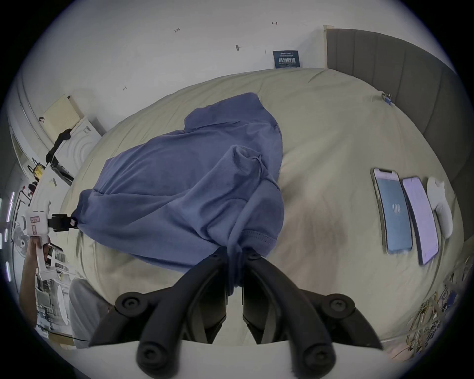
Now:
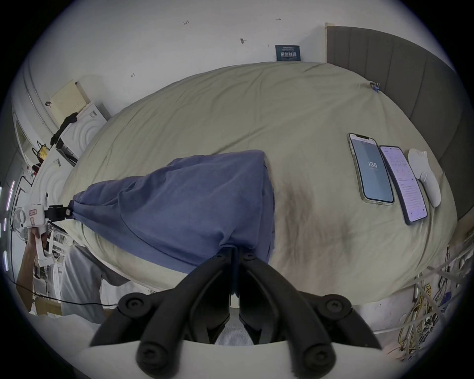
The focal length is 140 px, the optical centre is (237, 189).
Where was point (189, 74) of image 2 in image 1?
[184, 85]
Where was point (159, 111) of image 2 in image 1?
[152, 133]
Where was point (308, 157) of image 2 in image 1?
[332, 209]
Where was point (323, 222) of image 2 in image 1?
[343, 286]
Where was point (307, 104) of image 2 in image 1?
[324, 129]
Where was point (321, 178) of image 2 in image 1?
[346, 235]
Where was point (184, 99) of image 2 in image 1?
[178, 118]
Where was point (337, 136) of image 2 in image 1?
[360, 174]
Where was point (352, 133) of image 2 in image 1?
[376, 167]
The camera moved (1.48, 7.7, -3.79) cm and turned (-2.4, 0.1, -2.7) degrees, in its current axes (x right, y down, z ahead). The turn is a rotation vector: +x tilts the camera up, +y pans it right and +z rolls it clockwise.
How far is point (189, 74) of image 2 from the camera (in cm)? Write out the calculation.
Same point in image 1: (184, 85)
Lens distortion: too large to triangulate
Estimated depth ≈ 82.3 cm
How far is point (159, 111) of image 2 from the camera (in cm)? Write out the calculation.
Same point in image 1: (152, 133)
Lens distortion: too large to triangulate
Estimated depth ≈ 45.0 cm
